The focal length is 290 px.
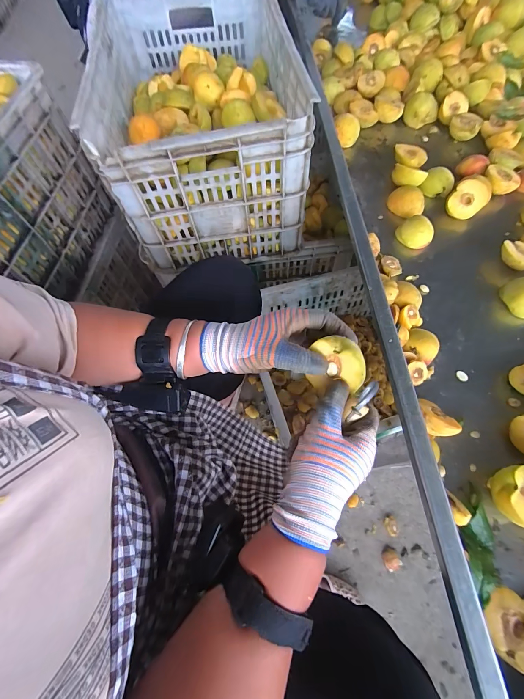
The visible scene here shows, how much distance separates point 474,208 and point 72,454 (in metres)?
0.677

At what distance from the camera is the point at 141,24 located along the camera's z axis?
0.698m

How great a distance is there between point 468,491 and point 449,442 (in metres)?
0.058

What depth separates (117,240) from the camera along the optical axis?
0.806 metres

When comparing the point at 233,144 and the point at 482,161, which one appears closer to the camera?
the point at 233,144

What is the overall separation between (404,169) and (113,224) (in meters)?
0.693

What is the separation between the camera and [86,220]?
2.255 ft

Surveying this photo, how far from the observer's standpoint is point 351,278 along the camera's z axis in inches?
26.36

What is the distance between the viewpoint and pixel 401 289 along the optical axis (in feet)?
1.419

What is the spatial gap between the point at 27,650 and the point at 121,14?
41.87 inches

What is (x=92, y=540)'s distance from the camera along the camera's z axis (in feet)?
0.603

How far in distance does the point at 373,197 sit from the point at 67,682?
0.714m

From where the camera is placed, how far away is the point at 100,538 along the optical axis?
0.621 feet

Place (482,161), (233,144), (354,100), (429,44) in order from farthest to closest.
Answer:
(429,44) → (354,100) → (482,161) → (233,144)

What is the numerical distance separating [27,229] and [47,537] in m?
0.574

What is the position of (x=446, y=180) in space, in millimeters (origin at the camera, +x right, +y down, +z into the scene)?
(354, -318, 547)

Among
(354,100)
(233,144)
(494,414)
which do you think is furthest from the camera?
(354,100)

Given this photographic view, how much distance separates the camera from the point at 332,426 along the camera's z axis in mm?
258

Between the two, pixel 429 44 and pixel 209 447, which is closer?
pixel 209 447

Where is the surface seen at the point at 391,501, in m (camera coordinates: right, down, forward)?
(0.320, 0.374, 0.685)

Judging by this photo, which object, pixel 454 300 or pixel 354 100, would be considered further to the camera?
pixel 354 100

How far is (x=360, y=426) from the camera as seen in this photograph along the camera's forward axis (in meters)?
0.266

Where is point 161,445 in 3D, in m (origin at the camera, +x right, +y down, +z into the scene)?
(-0.119, 0.116, 0.350)
